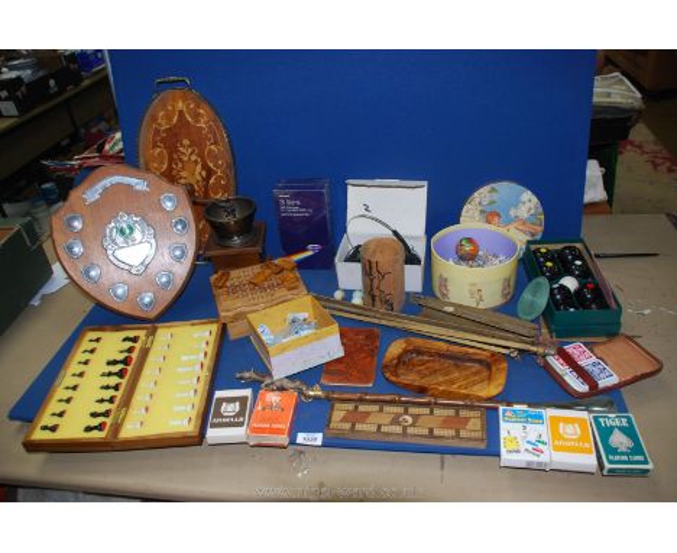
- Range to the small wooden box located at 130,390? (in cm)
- About 135.8 cm from the camera.
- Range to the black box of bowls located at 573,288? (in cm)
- About 142.4 cm from the camera.
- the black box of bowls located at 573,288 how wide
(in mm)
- Roughly 123 mm.
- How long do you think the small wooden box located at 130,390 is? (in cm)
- That's around 35.4 cm.
